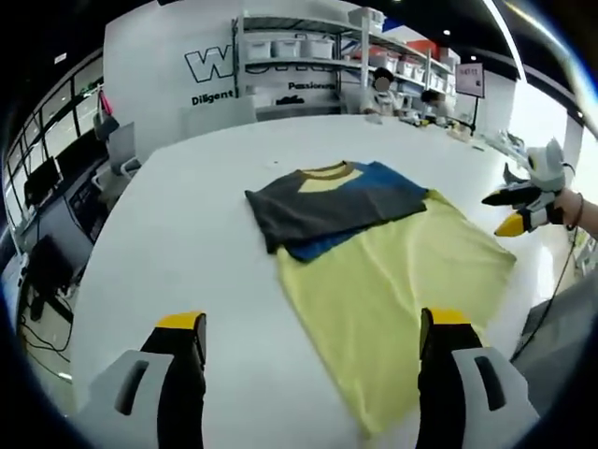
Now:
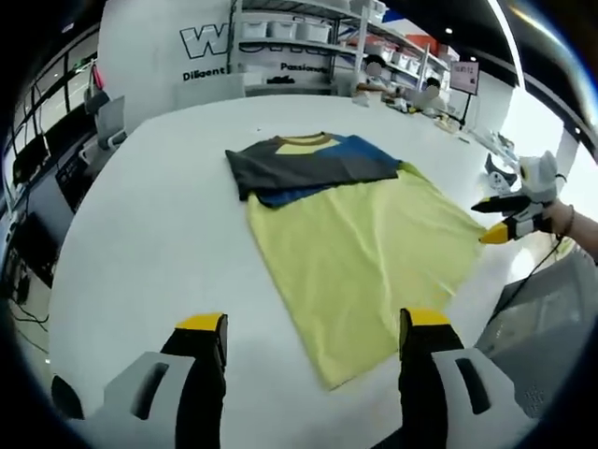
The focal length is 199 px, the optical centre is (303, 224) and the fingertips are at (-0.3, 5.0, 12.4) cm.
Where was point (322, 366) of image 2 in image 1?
[363, 420]
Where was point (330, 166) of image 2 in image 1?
[357, 205]
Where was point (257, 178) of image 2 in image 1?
[283, 225]
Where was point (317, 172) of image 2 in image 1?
[345, 213]
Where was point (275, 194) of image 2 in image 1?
[305, 245]
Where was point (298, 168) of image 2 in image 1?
[325, 210]
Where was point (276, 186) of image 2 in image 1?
[305, 236]
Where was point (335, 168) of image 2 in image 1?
[363, 207]
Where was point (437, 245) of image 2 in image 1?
[469, 283]
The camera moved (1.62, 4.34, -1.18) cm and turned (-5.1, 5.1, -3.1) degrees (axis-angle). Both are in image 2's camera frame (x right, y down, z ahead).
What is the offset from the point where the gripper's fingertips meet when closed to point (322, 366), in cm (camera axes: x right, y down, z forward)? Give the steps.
In image 1: (363, 420)
Lens distortion: too large to triangulate
Depth by eye ≈ 13.0 cm
Right of the camera ≈ 1.5 cm
Down from the camera ≈ 11.4 cm
Offset = (right, down, depth) - fingertips = (1.5, 11.4, 13.0) - (-0.3, 5.0, 12.4) = (1.8, 6.4, 0.6) cm
Between the fingers? no
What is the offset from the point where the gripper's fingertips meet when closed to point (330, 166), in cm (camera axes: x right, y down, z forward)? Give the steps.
In image 1: (357, 205)
Lens distortion: small
Corrected for the turn = (357, 205) rotated by (5.1, -5.1, 3.1) degrees = (340, 190)
Disparity in y = 190 - 166 = 24 px
Pixels from centre = 190 - 224 = -34 px
Depth = (focal length * move down - pixels from centre * move ahead) / disparity = (199 * 4.34 - (-34) * (-1.18)) / 24 = (863.66 - 40.12) / 24 = 823.54 / 24 = 34.3 cm
Right of the camera ≈ 4.7 cm
Down from the camera ≈ -10.3 cm
Offset = (right, down, depth) - fingertips = (4.7, -10.3, 34.3) - (-0.3, 5.0, 12.4) = (5.0, -15.3, 21.9) cm
Between the fingers? no
